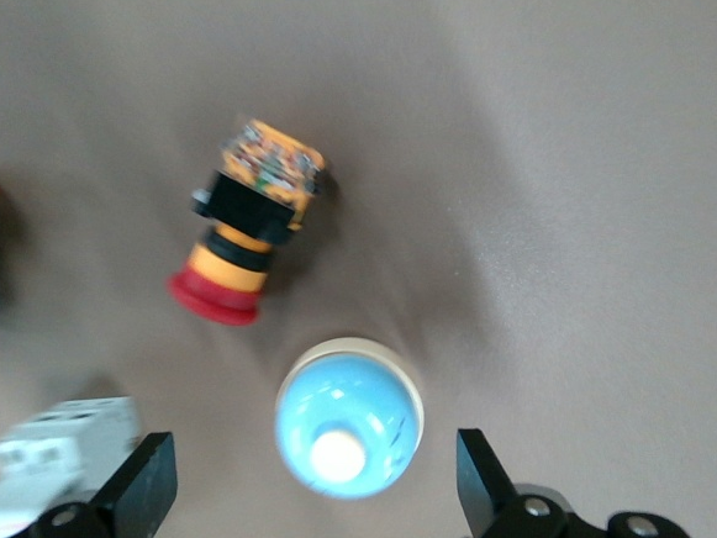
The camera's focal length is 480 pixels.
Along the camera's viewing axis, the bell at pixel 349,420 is 18 cm out.
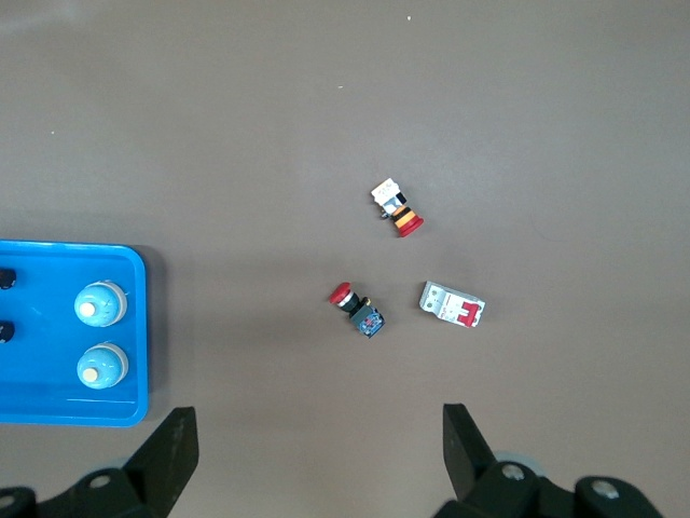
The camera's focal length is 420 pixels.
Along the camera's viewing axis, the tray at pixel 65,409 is 61 cm out.
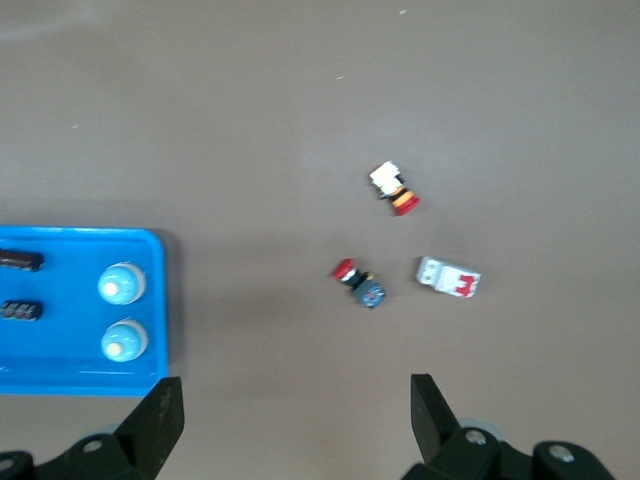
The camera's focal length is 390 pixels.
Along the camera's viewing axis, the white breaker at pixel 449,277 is 53 cm out.
